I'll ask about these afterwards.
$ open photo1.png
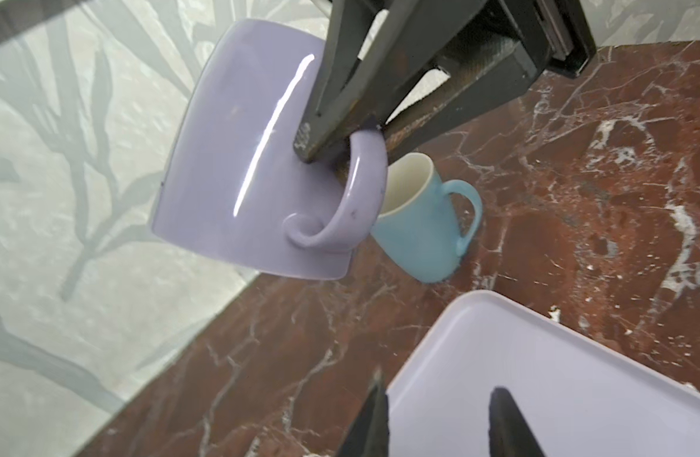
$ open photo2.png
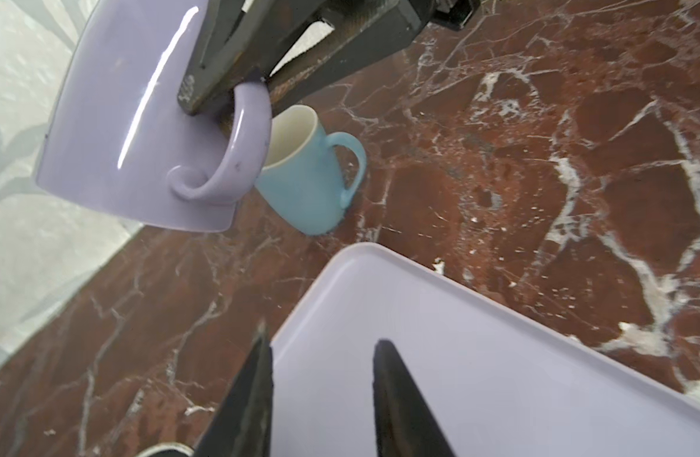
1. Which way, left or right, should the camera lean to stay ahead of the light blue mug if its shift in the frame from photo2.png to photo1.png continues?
right
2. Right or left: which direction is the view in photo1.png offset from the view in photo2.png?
left
